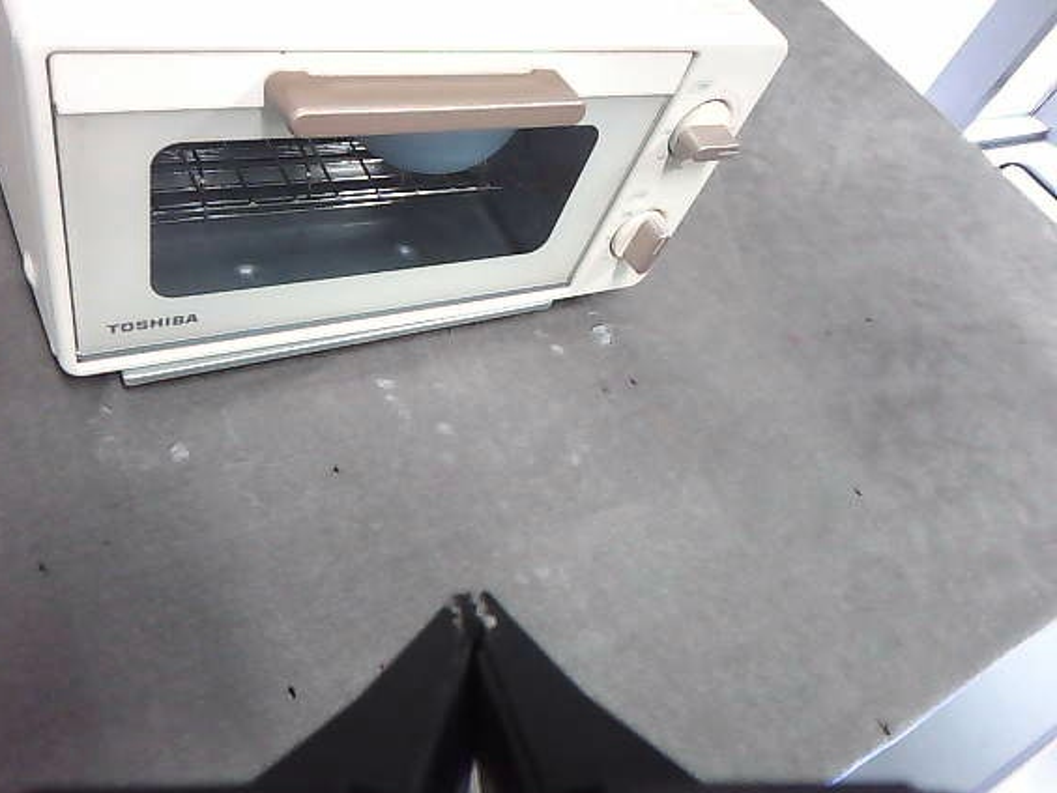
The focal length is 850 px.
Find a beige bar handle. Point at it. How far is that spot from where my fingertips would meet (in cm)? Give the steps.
Where the fingertips would meet: at (478, 653), depth ≈ 12.3 cm
Beige bar handle: at (318, 103), depth ≈ 31.5 cm
Forward = object depth - fingertip depth = 31.5 - 12.3 = 19.2 cm
Right of the fingertips ≈ -5.7 cm
Down from the fingertips ≈ -15.7 cm
Total distance = √(forward² + right² + down²) = √(19.2² + (-5.7)² + (-15.7)²) = 25.4 cm
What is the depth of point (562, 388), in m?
0.54
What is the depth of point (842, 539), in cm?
53.7
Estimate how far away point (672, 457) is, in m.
0.53
